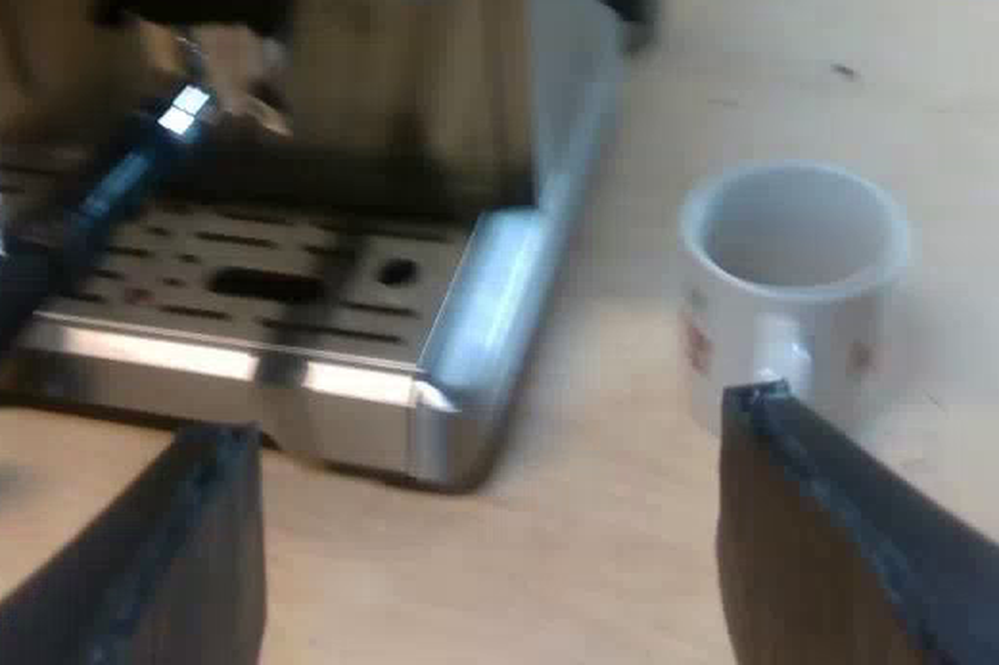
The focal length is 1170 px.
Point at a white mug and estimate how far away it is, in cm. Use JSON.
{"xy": [794, 244], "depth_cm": 50.0}
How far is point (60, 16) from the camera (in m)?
0.55
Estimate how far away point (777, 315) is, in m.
0.43
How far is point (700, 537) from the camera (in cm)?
46.0
